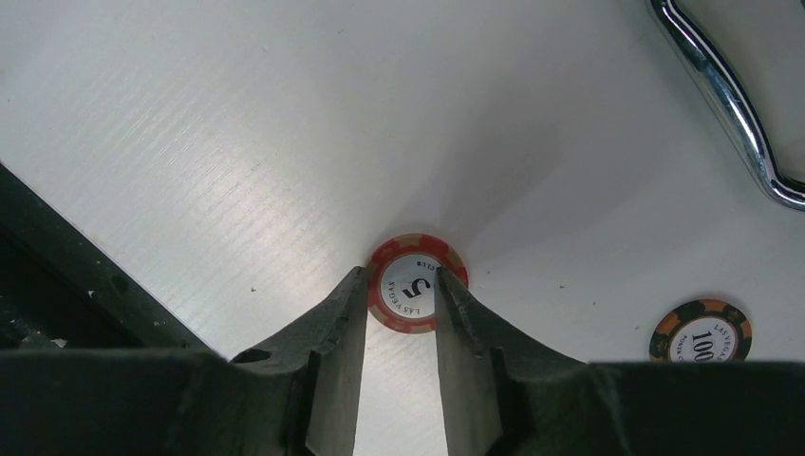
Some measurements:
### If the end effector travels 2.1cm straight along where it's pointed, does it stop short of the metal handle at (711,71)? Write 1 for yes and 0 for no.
1

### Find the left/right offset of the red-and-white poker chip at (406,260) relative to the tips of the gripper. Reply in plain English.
The lateral move that lines the hand up with the red-and-white poker chip at (406,260) is 0.2cm right.

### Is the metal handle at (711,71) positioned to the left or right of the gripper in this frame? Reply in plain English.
Relative to the gripper, the metal handle at (711,71) is on the right.

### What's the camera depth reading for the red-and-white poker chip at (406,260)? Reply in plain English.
The red-and-white poker chip at (406,260) sits 15.0cm from the camera.

